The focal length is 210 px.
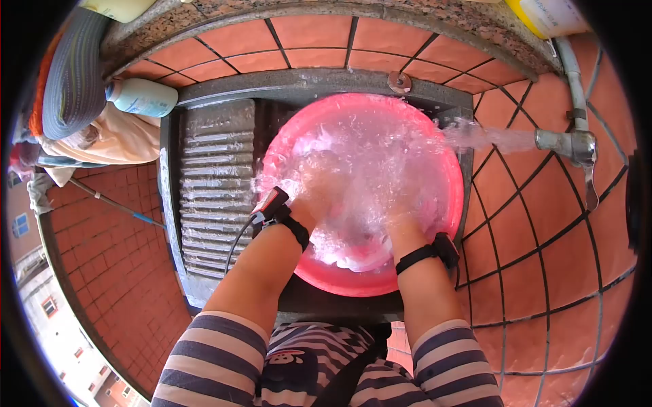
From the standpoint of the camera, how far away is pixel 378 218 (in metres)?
0.398

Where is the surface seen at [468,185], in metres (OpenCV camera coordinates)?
(0.314, -0.039, 0.376)

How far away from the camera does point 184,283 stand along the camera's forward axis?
1.428ft

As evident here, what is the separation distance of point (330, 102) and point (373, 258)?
1.055 ft

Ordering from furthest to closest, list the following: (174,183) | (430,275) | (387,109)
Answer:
1. (174,183)
2. (387,109)
3. (430,275)

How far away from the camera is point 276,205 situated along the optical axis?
1.032ft

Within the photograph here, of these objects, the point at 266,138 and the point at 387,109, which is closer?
the point at 387,109

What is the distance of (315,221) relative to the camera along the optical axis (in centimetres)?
36.6

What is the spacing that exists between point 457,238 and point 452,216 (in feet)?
0.211

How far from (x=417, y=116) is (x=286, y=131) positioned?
0.842 feet

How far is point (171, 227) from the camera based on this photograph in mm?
400

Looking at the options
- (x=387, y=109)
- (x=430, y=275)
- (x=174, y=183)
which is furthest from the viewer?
(x=174, y=183)

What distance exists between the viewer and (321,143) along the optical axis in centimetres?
39.1

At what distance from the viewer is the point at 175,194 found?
0.401 metres

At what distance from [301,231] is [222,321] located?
18.9 cm

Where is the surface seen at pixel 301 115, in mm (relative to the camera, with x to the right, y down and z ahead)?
(-43, -169, 375)

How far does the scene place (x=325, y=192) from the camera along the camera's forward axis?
0.407m

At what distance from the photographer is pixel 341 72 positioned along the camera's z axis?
326 mm

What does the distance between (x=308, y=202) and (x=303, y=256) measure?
7.37 inches

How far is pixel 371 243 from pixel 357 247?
0.102 ft

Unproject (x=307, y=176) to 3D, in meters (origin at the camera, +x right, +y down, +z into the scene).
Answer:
(-0.034, -0.053, 0.408)

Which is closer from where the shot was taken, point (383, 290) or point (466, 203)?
point (466, 203)

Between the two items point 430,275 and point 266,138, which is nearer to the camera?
point 430,275
